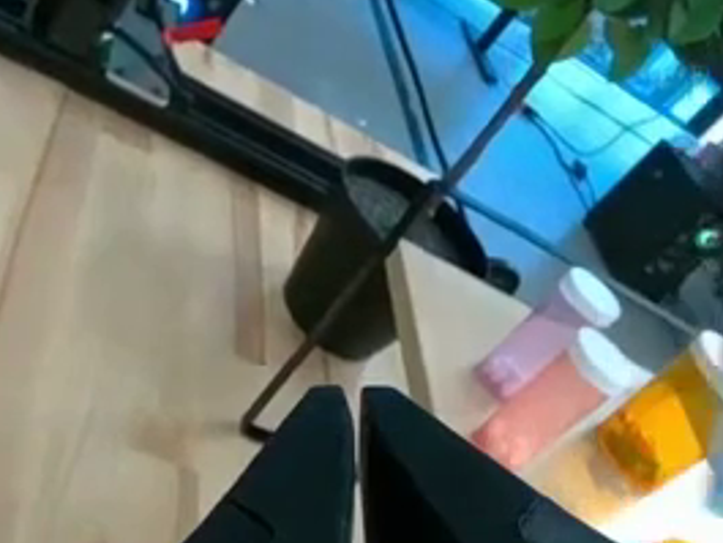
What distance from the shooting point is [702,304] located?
3758 mm

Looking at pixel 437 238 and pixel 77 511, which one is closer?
pixel 77 511

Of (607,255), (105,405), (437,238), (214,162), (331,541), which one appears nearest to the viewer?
(331,541)

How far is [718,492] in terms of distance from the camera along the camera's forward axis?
1.059 ft

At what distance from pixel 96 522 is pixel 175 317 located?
160 mm

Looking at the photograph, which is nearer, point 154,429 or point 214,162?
point 154,429

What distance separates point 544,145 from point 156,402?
4.040 meters

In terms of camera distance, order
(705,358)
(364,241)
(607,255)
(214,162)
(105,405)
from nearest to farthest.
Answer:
(705,358)
(105,405)
(364,241)
(214,162)
(607,255)

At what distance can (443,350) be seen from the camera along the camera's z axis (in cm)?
38.6

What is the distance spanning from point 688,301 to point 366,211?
3.459 meters

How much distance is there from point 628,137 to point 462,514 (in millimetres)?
4361

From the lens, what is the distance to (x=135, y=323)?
0.500 meters

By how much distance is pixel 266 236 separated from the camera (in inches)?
25.72

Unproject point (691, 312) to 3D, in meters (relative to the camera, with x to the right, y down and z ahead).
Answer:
(1.342, 0.169, 3.749)

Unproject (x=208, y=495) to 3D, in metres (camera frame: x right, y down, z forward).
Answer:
(-0.079, 0.114, 0.446)

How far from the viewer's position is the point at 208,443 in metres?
0.470

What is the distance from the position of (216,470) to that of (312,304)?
156 mm

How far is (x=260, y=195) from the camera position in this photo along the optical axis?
27.27 inches

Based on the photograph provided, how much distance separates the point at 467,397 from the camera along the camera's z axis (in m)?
0.373

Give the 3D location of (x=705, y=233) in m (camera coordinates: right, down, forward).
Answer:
(1.308, -0.146, 3.515)

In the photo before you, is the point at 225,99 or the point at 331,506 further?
the point at 225,99

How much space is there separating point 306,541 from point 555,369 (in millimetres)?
279

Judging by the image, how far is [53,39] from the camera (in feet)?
2.003
